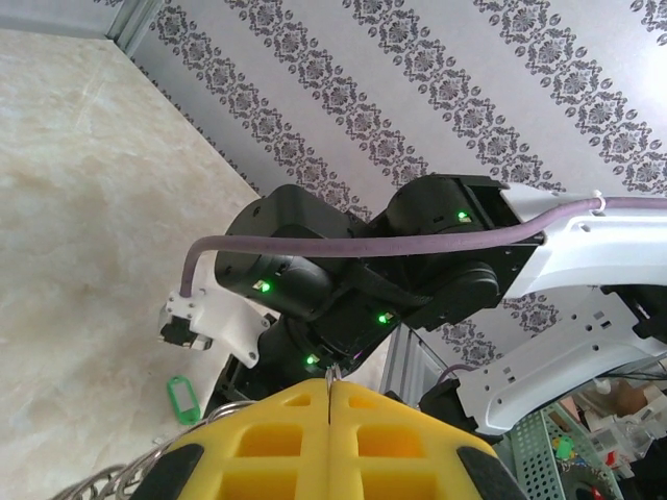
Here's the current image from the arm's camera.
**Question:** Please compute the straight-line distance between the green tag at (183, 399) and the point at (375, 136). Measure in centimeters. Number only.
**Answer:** 51.6

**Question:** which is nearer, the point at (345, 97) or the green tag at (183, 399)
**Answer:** green tag at (183, 399)

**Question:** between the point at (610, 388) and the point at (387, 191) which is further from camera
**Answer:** point at (610, 388)

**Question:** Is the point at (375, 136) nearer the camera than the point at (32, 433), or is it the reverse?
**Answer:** point at (32, 433)

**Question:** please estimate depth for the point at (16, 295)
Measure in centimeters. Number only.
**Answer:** 33.4

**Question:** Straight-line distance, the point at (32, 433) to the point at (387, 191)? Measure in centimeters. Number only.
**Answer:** 59.8

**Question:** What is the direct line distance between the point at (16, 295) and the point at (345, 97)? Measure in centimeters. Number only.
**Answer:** 54.9

